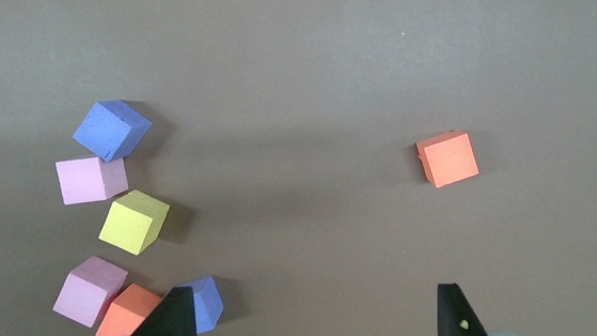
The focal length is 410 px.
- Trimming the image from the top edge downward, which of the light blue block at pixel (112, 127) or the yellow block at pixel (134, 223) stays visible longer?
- The yellow block.
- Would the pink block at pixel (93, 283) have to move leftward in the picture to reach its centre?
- No.
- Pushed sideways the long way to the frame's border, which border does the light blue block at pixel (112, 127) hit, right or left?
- Right.
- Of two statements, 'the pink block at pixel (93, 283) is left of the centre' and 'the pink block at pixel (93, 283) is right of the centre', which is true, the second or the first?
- The first.
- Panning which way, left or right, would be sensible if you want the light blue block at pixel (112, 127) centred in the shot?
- Left.
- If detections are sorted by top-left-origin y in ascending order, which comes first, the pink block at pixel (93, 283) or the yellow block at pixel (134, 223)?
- The yellow block.
